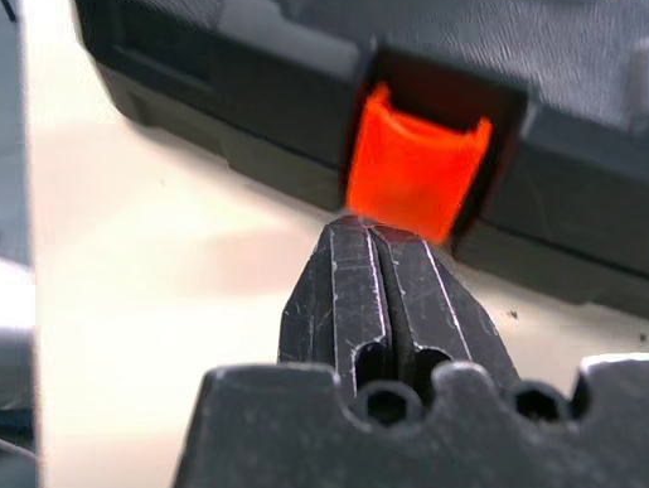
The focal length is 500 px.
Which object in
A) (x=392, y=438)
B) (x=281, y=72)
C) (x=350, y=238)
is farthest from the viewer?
(x=281, y=72)

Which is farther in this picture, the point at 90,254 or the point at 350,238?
the point at 90,254

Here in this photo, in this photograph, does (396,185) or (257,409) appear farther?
(396,185)

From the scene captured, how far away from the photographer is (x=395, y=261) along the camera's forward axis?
0.252 feet

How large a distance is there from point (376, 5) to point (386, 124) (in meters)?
0.033

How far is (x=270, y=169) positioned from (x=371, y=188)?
38mm

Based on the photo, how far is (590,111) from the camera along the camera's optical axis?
103mm

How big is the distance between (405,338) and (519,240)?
7.2 centimetres

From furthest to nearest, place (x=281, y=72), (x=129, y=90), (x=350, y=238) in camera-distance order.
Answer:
(x=129, y=90) > (x=281, y=72) > (x=350, y=238)

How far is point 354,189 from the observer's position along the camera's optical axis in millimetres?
135

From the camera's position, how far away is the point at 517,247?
0.127 m

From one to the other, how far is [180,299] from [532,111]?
0.103 metres

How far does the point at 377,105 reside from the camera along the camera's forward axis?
0.379 feet

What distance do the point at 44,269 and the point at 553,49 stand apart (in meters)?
0.148

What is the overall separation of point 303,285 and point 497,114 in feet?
0.218

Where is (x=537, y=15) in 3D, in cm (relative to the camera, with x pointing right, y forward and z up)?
(5.4, 12.3, 5.8)

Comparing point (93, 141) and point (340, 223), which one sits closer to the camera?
point (340, 223)

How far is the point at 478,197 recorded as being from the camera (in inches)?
4.87

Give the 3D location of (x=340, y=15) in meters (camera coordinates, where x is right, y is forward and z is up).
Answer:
(0.004, 0.119, 0.056)

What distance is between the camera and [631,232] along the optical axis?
11.1cm

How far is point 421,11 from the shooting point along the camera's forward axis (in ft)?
0.398

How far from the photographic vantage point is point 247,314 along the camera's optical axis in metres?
0.143

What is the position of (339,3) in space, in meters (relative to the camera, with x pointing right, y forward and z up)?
(0.004, 0.122, 0.060)
